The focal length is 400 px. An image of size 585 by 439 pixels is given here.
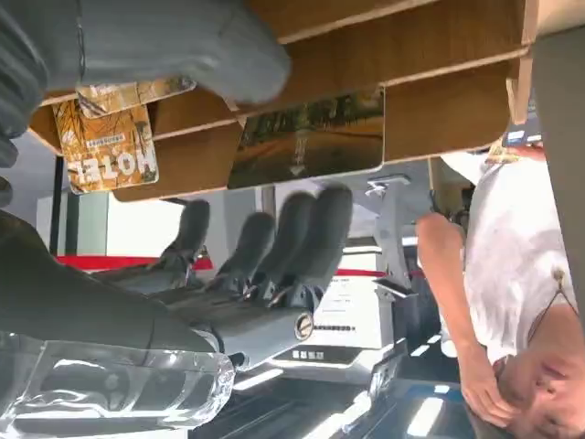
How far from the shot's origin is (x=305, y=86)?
0.150m

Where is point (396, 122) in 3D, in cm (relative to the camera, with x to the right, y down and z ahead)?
(4.4, -4.1, 16.9)

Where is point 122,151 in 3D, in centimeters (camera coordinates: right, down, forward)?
(-7.9, -3.2, 18.1)

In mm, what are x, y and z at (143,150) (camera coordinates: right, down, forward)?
(-68, -31, 178)

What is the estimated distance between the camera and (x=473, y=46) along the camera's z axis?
13.0cm

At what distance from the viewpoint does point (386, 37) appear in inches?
5.57

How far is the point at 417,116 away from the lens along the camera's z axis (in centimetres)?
16.6

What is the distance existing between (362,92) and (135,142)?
4.06 inches

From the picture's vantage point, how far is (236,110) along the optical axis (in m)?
0.160

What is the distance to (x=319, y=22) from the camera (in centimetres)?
12.5

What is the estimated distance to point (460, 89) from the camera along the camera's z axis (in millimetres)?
162

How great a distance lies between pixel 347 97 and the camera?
0.471 feet

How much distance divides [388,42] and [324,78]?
2.5 cm

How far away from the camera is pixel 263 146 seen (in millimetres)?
150

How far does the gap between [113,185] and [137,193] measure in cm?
2.0

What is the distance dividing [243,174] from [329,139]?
0.114 feet
